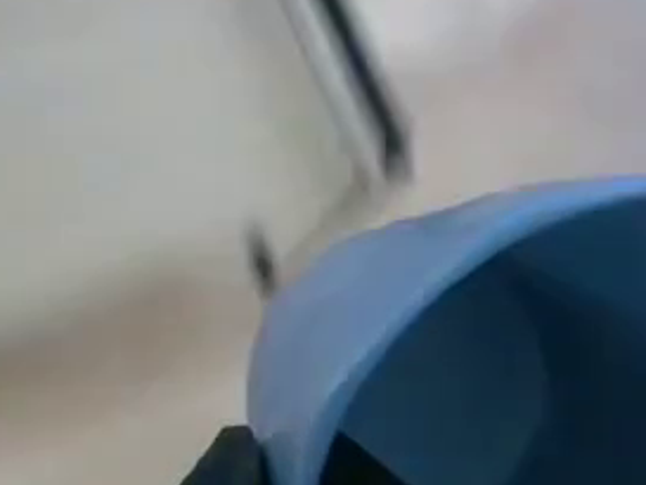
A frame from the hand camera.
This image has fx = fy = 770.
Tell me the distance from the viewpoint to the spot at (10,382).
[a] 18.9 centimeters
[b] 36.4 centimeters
b
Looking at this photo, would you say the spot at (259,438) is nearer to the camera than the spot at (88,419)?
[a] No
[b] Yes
b
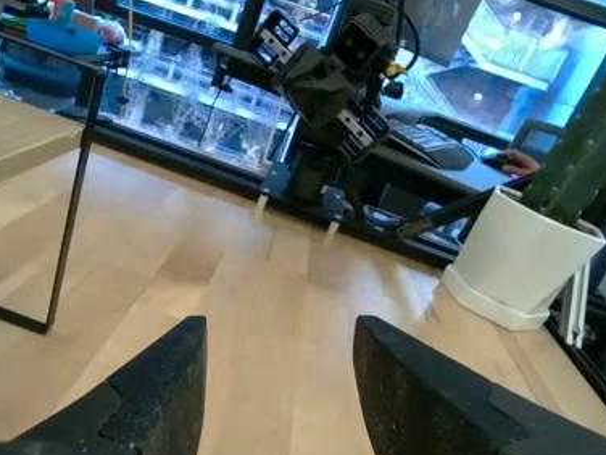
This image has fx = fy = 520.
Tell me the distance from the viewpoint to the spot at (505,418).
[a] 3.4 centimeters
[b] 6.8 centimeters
b
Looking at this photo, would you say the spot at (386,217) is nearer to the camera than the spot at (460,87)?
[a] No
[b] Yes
b
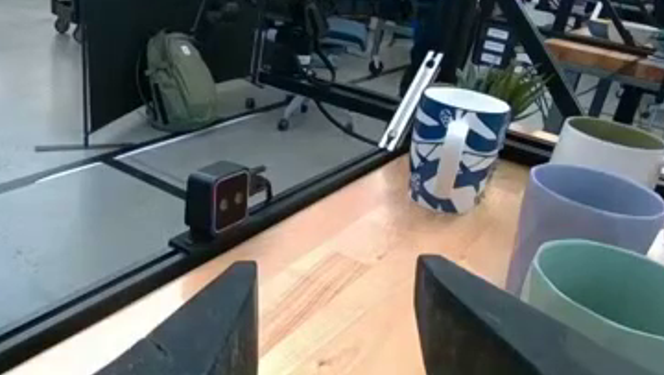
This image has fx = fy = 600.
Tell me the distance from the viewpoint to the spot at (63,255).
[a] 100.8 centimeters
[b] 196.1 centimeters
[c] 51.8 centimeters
b
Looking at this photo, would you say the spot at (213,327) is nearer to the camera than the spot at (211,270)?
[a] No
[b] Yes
b
